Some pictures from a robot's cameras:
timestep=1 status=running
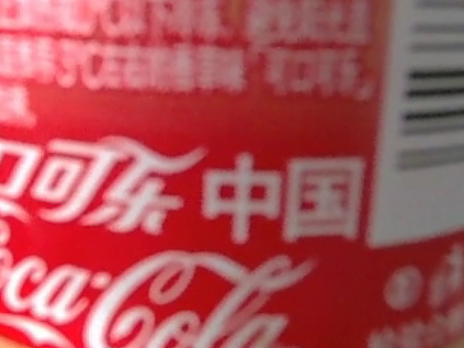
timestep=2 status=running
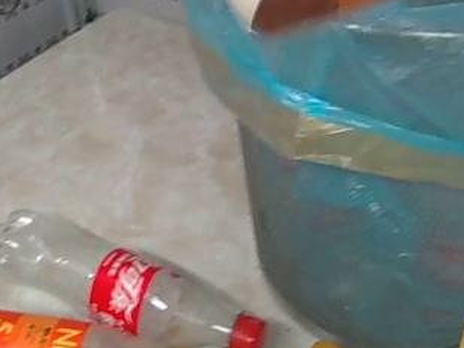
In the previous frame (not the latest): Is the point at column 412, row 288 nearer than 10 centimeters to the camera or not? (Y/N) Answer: Y.
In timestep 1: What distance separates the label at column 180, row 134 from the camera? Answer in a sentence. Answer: Measured from the camera, the label at column 180, row 134 is 4.9 centimeters away.
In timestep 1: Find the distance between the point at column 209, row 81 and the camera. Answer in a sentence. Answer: The z-distance from the camera to the point at column 209, row 81 is 4.8 centimeters.
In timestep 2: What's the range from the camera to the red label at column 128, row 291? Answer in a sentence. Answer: The estimated depth of the red label at column 128, row 291 from the camera is 43.5 centimeters.
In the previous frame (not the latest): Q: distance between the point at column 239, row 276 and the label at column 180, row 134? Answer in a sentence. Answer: The straight-line distance between the point at column 239, row 276 and the label at column 180, row 134 is 1.4 centimeters.
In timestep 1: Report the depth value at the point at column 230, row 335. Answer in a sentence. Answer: The range from the camera to the point at column 230, row 335 is 5.4 centimeters.
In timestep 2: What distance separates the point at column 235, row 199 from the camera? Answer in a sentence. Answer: The point at column 235, row 199 is at a depth of 58.4 centimeters.
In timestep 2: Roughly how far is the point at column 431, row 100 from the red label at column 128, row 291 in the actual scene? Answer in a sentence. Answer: As the crow flies, the point at column 431, row 100 to the red label at column 128, row 291 is 26.4 centimeters.
